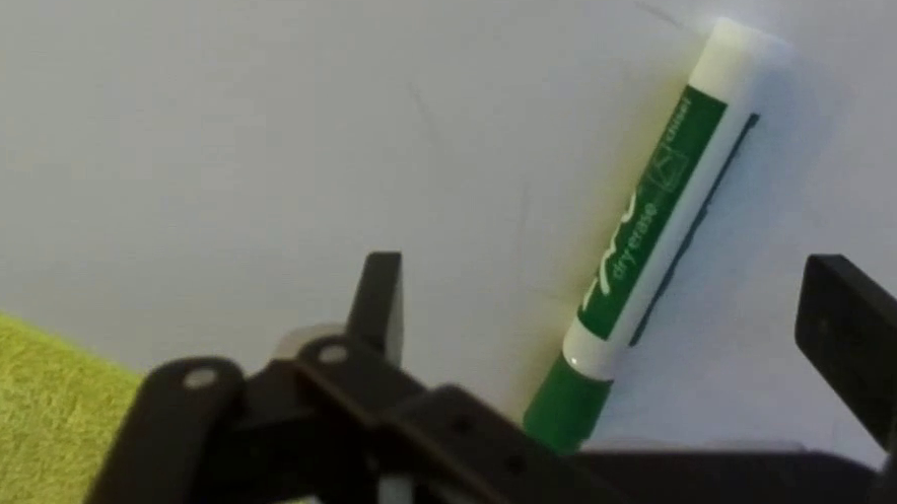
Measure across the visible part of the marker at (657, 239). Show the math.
Physical span ≈ 1.7 cm
Edge pixels: (618, 221), (683, 252)
Apparent span = √((683 − 618)² + (252 − 221)²) = 72 px
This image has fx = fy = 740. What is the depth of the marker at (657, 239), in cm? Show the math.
Distance from the camera = focal length × physical span / apparent span = 740 × 1.7 / 72 = 17.5 cm
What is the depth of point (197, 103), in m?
0.183
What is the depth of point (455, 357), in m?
0.205
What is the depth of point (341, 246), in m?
0.194
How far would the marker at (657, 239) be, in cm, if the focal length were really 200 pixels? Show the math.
Distance from the camera = focal length × physical span / apparent span = 200 × 1.7 / 72 = 4.7 cm
